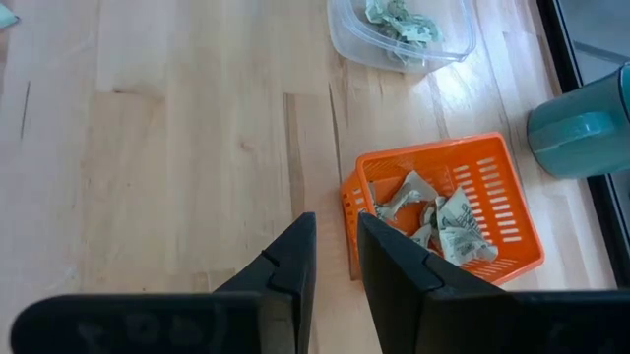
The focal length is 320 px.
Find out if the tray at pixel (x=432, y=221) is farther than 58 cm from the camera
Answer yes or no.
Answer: no
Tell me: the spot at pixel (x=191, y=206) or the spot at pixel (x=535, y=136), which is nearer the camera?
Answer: The spot at pixel (x=191, y=206) is closer.
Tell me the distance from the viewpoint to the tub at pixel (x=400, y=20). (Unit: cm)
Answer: Estimated at 31.9 cm.
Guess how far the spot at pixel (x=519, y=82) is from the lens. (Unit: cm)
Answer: 40.2 cm or so.
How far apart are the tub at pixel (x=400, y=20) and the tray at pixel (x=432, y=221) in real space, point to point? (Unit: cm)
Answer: Around 20.0 cm, point to point.
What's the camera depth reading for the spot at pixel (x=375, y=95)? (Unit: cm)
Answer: The camera is 30.3 cm from the spot at pixel (x=375, y=95).
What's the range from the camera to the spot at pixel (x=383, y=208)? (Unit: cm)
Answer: Around 26.3 cm.
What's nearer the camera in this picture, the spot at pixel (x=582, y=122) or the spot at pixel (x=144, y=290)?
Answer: The spot at pixel (x=144, y=290) is closer.
